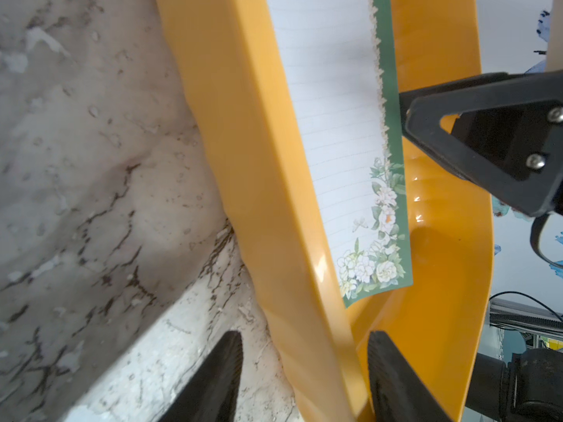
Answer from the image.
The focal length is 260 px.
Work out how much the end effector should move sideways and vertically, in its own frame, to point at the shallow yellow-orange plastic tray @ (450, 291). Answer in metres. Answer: Shift 0.135 metres right and 0.094 metres down.
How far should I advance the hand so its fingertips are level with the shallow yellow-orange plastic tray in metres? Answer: 0.112 metres ahead.
